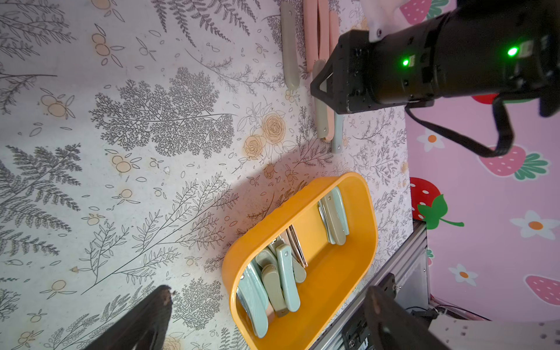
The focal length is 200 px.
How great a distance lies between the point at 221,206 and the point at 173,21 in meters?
0.191

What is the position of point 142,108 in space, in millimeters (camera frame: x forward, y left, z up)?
(192, 128, 67)

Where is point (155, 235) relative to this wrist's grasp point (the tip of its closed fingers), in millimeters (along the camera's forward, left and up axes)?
(113, 124, -3)

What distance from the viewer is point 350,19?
33.6cm

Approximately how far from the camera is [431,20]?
13.7 centimetres

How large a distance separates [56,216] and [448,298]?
91.8 cm

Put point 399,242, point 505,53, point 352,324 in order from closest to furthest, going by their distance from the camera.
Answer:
point 505,53 → point 352,324 → point 399,242

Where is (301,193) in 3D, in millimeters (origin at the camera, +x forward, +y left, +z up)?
(283, -41, -17)

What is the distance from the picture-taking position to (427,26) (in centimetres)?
13.8

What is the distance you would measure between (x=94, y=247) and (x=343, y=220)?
32.1 cm

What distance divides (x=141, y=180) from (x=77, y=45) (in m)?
0.116

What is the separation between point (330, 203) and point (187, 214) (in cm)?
21.5

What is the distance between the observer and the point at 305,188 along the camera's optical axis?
294mm

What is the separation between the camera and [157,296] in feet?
0.268

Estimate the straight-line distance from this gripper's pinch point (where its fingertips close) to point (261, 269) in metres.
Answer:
0.177

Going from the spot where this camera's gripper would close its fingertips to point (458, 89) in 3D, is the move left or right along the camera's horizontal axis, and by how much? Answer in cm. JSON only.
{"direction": "right", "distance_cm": 12.3}

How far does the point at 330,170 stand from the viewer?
1.128 ft

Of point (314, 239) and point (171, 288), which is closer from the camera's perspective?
point (171, 288)

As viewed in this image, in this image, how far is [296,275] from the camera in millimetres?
286

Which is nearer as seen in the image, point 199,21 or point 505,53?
point 505,53

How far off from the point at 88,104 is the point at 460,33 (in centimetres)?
28.2

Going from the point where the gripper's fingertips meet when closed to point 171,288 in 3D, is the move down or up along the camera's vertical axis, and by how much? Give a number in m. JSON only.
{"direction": "down", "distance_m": 0.062}

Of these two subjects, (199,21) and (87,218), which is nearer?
(87,218)

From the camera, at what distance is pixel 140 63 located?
188 mm

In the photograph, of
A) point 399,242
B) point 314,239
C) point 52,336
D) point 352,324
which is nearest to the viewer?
point 52,336

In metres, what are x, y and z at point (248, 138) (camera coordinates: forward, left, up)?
(0.254, 0.032, 0.053)

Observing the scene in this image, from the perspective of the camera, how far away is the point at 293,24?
266mm
